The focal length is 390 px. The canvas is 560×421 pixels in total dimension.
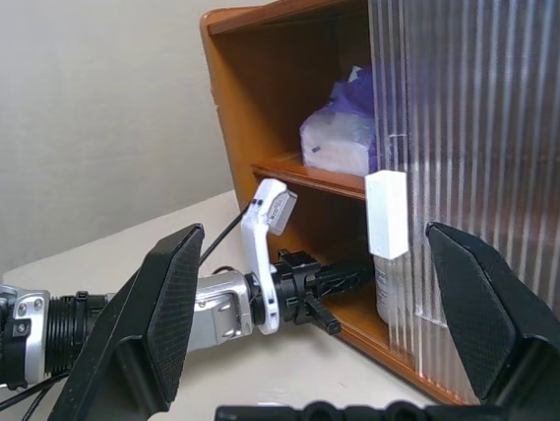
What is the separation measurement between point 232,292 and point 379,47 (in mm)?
212

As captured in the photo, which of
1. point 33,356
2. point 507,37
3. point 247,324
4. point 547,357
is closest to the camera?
point 547,357

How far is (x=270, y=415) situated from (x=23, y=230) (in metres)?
1.116

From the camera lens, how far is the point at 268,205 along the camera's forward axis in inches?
12.62

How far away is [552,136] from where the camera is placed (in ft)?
0.588

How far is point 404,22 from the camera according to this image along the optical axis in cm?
21.8

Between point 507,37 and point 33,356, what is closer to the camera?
point 507,37

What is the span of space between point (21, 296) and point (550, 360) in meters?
0.303

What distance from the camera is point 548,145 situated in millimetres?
182

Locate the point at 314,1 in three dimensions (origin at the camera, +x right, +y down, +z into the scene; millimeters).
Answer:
(23, -138, 257)

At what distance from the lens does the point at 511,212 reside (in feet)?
0.677

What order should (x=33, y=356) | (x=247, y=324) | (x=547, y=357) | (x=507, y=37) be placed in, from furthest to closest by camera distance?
(x=247, y=324) → (x=33, y=356) → (x=507, y=37) → (x=547, y=357)

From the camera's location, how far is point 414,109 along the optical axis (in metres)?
0.230

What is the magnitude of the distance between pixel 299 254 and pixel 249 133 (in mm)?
144

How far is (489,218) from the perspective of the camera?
0.711ft

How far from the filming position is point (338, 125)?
13.83 inches

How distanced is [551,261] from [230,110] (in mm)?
310

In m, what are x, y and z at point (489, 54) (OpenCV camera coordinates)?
(0.103, -0.076, 0.189)

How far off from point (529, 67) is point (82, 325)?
0.310 metres

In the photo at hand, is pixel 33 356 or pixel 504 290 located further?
pixel 33 356

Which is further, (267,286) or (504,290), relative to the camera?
(267,286)

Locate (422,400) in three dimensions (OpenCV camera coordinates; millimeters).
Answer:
(115, 153, 307)

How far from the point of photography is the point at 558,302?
0.669 ft
